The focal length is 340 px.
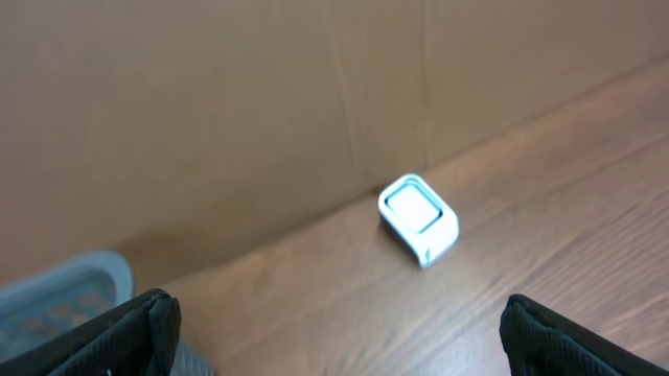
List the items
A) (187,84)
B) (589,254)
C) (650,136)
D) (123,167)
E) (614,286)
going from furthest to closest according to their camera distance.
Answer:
(650,136), (589,254), (614,286), (123,167), (187,84)

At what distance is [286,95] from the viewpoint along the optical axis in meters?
0.474

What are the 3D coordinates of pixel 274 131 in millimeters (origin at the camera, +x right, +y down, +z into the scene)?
(-91, -85, 504)

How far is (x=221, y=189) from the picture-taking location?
53.9 centimetres

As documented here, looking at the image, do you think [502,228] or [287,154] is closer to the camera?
[287,154]

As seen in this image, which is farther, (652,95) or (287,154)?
(652,95)

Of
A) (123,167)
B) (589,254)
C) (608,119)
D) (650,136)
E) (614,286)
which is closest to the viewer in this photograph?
(123,167)

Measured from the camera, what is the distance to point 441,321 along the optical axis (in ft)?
1.728

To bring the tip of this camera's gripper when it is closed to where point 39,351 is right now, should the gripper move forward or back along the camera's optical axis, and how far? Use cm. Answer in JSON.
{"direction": "back", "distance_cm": 3.4}

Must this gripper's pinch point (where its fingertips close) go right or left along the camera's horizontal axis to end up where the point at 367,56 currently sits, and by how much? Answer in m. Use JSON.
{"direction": "right", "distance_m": 0.045}

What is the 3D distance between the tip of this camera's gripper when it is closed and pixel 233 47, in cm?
39.3

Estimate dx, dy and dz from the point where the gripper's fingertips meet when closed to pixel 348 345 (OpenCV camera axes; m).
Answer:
(0.021, 0.213, 0.439)

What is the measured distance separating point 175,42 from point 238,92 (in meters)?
0.093

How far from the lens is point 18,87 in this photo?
1.172ft

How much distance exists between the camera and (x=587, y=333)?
0.226 ft

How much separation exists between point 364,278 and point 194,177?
33.0 cm

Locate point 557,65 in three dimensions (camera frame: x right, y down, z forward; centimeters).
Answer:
(42.0, -23.4, 63.7)

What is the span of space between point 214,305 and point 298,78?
443 mm

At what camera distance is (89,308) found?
1.293 feet

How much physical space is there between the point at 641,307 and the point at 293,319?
521 millimetres

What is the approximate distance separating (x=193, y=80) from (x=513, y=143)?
0.640m

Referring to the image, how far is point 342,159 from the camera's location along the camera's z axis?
1.936 ft

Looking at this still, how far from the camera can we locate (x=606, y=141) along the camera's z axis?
679 mm

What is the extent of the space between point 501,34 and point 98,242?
71.5 cm

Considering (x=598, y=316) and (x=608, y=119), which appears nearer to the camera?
(x=598, y=316)

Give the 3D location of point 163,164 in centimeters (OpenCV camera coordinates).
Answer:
(-24.2, -3.4, 47.4)

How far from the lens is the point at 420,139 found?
63.0cm
